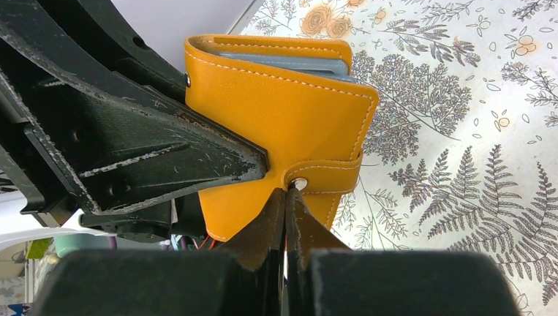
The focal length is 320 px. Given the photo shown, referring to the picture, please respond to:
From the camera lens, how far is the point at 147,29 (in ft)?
1.713

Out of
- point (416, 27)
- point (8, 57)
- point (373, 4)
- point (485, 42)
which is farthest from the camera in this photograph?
point (373, 4)

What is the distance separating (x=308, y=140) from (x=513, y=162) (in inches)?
7.68

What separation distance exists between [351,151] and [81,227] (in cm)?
30.6

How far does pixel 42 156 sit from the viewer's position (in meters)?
0.139

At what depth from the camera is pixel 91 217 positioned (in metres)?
0.289

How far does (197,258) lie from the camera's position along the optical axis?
0.033 meters

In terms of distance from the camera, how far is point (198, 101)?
135 millimetres

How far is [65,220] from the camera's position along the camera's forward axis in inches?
5.64

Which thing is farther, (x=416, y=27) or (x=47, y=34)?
(x=416, y=27)

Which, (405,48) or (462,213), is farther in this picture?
(405,48)

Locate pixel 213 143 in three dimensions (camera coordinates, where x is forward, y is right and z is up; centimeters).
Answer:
(13.6, -2.8, 0.6)

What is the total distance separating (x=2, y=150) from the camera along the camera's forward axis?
0.126m

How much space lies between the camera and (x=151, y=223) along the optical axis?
0.304 meters

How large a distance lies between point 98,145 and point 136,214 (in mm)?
161

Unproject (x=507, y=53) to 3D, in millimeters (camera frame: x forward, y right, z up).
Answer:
(257, 192, 88)

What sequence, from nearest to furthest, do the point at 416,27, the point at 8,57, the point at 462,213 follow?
1. the point at 8,57
2. the point at 462,213
3. the point at 416,27

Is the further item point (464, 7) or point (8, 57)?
point (464, 7)

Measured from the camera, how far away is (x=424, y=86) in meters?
0.293

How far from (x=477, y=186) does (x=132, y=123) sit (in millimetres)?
248

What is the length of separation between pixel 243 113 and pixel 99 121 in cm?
6.2

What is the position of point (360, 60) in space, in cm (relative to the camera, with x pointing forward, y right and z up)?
(34.3, 9.0, 10.7)

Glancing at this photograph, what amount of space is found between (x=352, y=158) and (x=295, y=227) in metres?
0.054
